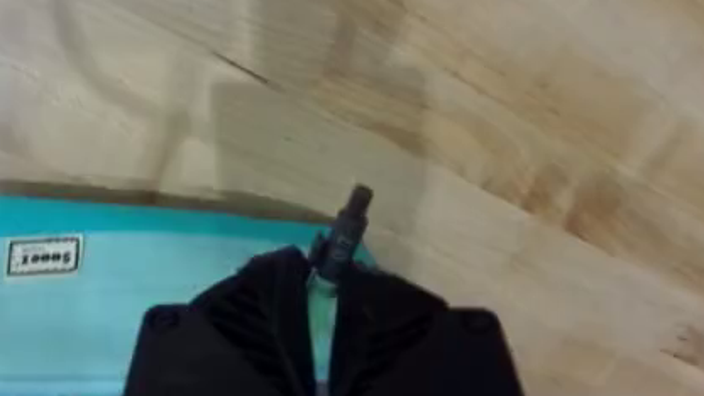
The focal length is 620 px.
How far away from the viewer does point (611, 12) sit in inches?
13.12

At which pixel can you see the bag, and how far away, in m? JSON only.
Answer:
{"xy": [80, 308], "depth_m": 0.270}

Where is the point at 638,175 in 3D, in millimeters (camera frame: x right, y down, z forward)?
(171, -13, 382)

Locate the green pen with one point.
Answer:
[322,320]

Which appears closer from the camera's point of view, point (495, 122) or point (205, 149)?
point (205, 149)

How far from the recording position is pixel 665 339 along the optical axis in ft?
1.468

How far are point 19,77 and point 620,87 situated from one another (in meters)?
0.312

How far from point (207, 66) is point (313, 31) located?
5.5cm

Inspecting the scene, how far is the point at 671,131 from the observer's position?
14.68 inches

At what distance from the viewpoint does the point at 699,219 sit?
40.6 cm

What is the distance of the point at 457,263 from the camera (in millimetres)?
383

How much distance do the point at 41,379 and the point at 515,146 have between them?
26.8 centimetres

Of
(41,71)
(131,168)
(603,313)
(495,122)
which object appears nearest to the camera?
(41,71)

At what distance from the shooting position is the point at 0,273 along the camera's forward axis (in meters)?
0.274

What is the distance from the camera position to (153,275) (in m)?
0.283

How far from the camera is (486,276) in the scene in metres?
0.392

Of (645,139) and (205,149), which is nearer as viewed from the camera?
(205,149)

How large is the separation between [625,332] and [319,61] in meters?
0.290

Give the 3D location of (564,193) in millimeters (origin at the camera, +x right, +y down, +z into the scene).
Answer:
(126, -2, 377)
